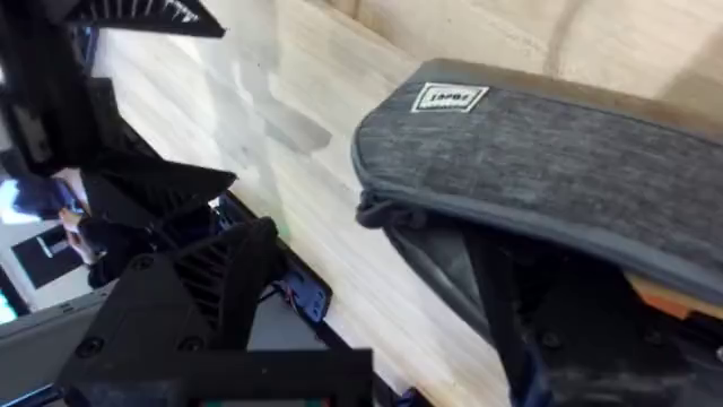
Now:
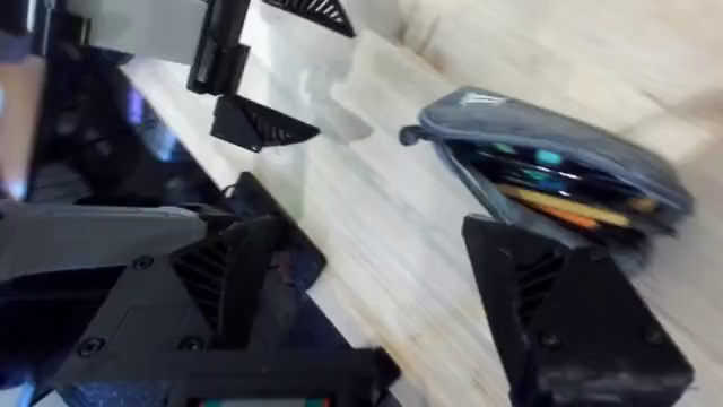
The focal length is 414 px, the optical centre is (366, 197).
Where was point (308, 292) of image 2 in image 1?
[323, 322]
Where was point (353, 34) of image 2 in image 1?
[222, 30]
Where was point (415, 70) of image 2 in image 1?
[356, 43]
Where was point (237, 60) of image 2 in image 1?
[87, 112]
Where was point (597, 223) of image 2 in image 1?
[687, 308]
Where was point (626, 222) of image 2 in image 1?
out of view
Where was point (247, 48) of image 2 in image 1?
[104, 84]
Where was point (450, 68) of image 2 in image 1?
[400, 34]
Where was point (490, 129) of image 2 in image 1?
[448, 184]
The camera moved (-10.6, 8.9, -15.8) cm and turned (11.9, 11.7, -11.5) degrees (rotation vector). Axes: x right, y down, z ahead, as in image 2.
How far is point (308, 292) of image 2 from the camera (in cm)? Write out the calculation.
Match in image 1: (323, 322)
Lens distortion: small
Without the rotation = (323, 322) rotated by (-11.9, -11.7, 11.5) degrees = (189, 411)
Parallax in x = 189 - 308 = -119 px
Pixels from centre = 189 - 366 = -177 px
Depth = (focal length * move right - pixels from centre * move ahead) / parallax = (414 * (-10.6) - (-177) * (-15.8)) / (-119) = (-4388.4 - 2796.6) / (-119) = -7185 / (-119) = 60.4 cm
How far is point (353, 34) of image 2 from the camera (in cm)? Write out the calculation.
Match in image 1: (222, 30)
Lens distortion: small
Without the rotation = (222, 30) rotated by (-11.9, -11.7, 11.5) degrees = (163, 80)
Parallax in x = 163 - 353 = -190 px
Pixels from centre = 163 - 366 = -203 px
Depth = (focal length * move right - pixels from centre * move ahead) / parallax = (414 * (-10.6) - (-203) * (-15.8)) / (-190) = (-4388.4 - 3207.4) / (-190) = -7595.8 / (-190) = 40.0 cm
